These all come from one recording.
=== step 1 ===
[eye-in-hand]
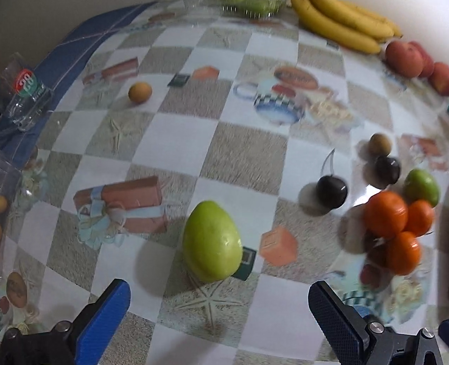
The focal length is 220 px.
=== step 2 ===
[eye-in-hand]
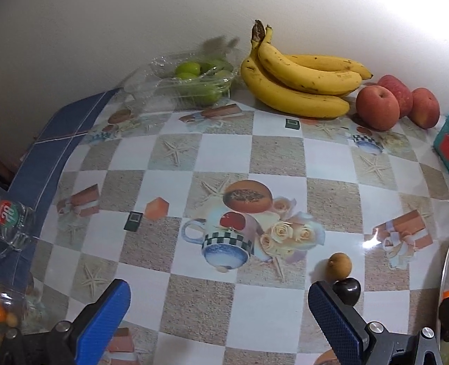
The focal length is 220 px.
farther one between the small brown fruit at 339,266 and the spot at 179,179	The spot at 179,179.
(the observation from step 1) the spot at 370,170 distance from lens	7in.
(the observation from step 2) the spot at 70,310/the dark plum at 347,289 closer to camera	The dark plum at 347,289.
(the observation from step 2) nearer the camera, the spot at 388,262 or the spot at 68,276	The spot at 388,262.
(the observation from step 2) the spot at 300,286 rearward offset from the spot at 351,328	5in.
